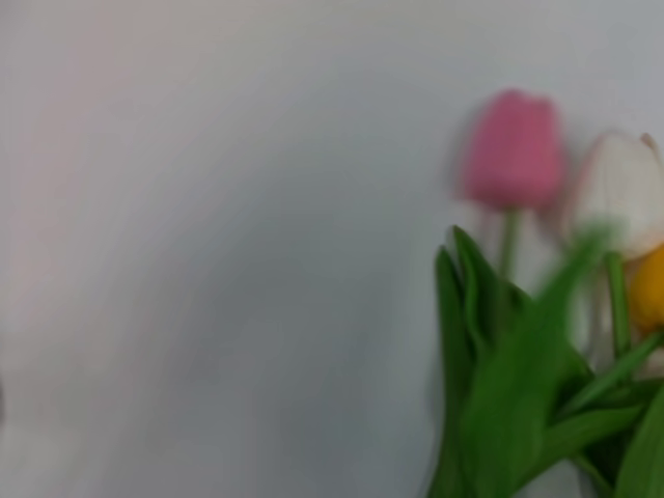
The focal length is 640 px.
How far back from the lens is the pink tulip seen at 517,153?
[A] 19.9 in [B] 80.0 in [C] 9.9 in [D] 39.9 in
[C]
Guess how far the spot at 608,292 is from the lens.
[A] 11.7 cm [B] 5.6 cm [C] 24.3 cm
[C]
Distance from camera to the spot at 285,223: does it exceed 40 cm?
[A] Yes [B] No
[B]
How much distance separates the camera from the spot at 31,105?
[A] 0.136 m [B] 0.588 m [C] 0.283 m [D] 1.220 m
[C]
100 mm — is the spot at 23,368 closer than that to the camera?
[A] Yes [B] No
[B]
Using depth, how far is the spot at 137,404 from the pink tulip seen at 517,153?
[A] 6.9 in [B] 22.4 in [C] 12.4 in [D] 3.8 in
[A]
